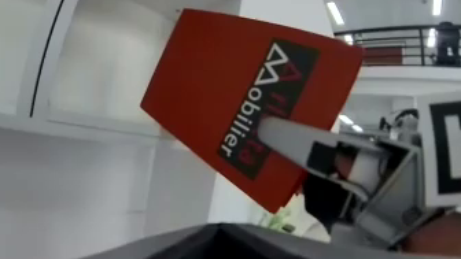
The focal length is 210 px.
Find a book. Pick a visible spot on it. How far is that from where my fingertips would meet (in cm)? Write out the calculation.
Where the fingertips would meet: pixel (222, 216), depth ≈ 11.0 cm
Book: pixel (238, 103), depth ≈ 20.1 cm
Ahead = object depth - fingertip depth = 20.1 - 11.0 = 9.1 cm
Right of the fingertips ≈ 2.1 cm
Down from the fingertips ≈ -7.1 cm
Total distance = √(ahead² + right² + down²) = √(9.1² + 2.1² + (-7.1)²) = 11.7 cm
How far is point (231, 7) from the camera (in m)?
0.378
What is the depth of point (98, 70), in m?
0.427
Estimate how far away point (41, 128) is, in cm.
19.0
